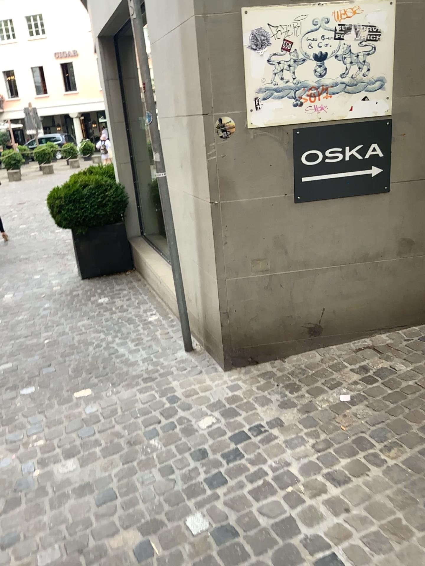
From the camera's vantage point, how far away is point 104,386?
118 inches

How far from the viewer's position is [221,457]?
2.16m

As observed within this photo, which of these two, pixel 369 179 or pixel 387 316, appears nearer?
pixel 369 179

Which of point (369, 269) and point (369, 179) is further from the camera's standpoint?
point (369, 269)

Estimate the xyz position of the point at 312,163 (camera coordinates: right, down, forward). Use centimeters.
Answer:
(56, -63, 263)

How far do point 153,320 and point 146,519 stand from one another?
2.23 metres

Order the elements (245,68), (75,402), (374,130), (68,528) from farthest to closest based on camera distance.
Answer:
1. (75,402)
2. (374,130)
3. (245,68)
4. (68,528)

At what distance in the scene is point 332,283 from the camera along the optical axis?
2883mm

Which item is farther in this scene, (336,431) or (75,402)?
(75,402)

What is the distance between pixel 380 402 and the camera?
2.37 metres

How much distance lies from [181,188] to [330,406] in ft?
5.21

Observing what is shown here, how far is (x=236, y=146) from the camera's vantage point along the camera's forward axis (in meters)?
2.55

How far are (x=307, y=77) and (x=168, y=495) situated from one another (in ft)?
7.04

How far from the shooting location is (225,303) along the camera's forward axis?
112 inches

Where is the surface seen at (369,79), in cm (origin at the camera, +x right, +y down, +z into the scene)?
(85, -106, 252)

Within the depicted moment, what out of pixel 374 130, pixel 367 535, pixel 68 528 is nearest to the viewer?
pixel 367 535

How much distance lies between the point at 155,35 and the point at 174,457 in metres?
2.38

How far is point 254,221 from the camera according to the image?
2.70 meters

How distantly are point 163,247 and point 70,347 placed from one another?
1.26 m

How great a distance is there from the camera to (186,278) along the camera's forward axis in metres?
3.32

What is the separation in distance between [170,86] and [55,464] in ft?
7.09

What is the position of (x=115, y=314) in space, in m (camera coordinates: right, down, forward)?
(-0.88, 0.34, 4.28)

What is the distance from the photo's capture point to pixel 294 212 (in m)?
2.71
